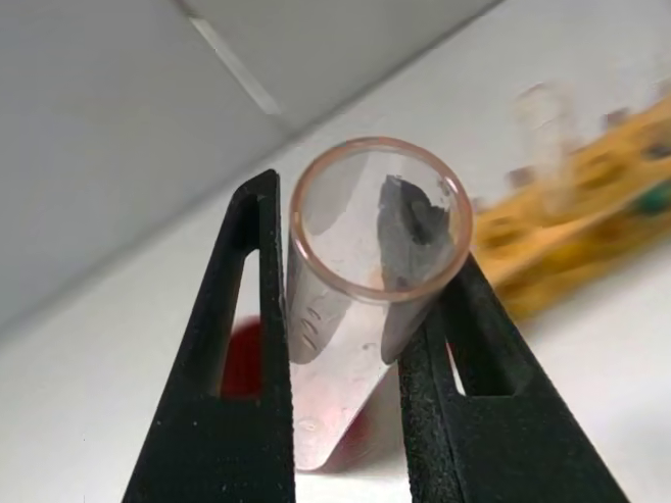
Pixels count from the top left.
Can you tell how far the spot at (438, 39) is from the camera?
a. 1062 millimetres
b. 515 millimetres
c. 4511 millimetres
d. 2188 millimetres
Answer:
b
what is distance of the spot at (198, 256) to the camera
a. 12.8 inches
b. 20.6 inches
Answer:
b
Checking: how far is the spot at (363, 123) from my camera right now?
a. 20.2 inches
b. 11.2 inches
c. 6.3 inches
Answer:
a
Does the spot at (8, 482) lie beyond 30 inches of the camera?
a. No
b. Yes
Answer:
a
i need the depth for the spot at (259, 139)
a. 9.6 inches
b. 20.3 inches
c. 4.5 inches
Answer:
b
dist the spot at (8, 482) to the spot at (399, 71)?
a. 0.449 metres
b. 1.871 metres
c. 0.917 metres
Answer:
a
